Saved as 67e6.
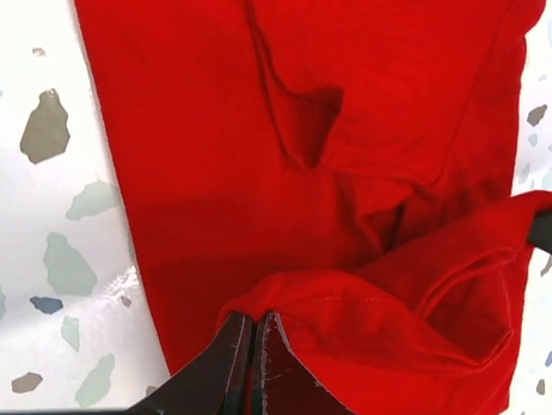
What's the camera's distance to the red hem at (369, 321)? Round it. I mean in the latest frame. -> 19 cm
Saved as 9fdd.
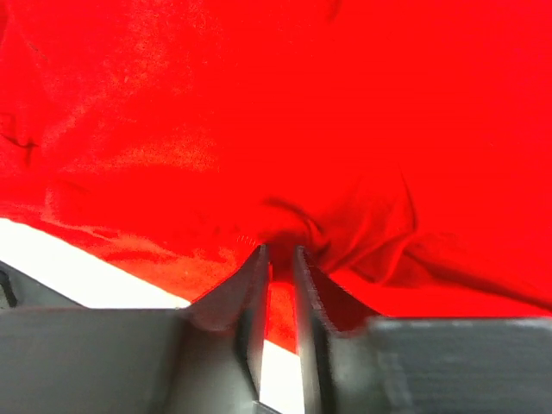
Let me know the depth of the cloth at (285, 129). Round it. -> 12 cm
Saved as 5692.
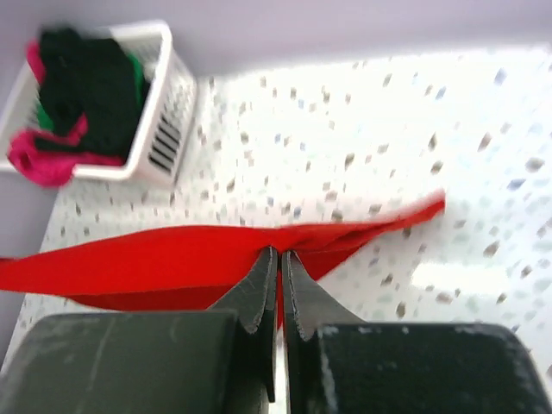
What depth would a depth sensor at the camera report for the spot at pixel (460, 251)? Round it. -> 49 cm
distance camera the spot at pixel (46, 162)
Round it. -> 62 cm
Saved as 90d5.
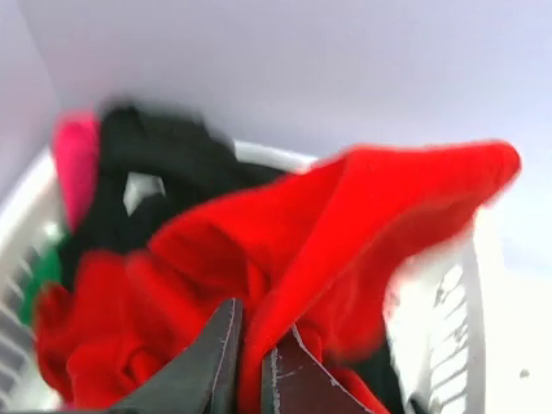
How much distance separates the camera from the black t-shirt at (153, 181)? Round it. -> 47 cm
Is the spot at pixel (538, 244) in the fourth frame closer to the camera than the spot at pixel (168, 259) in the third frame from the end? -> No
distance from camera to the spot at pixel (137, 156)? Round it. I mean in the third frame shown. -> 56 cm
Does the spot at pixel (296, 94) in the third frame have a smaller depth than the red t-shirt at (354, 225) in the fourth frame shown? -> No
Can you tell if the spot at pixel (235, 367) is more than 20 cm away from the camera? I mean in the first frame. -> No
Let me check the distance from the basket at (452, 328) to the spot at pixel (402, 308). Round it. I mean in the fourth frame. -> 10 cm
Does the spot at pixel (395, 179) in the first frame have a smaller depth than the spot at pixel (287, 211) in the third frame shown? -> Yes
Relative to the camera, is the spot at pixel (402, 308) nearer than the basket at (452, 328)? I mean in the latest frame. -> No
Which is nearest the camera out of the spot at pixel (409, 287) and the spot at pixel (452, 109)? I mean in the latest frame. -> The spot at pixel (452, 109)
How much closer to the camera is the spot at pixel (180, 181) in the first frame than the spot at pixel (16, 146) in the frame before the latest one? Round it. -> 44 cm
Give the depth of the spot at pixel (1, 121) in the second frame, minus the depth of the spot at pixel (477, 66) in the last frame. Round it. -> -21 cm
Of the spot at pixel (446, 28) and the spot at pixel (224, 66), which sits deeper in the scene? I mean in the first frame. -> The spot at pixel (446, 28)
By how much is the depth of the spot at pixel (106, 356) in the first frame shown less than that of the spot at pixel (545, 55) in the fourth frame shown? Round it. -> 17 cm
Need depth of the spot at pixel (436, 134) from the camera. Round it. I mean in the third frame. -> 55 cm
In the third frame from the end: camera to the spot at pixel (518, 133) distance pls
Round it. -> 10 cm
